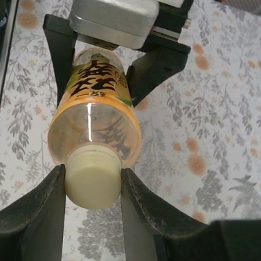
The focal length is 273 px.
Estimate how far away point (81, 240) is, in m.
0.420
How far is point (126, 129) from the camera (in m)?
0.167
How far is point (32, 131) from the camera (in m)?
0.457
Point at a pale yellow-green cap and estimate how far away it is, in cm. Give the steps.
Position in the image: (94, 178)
Edges: (93, 142), (93, 209)
Span in pixels = 209 − 142 = 67 px
Physical span ≈ 3.5 cm
Depth = focal length × physical span / span in pixels = 273 × 3.5 / 67 = 14.3 cm
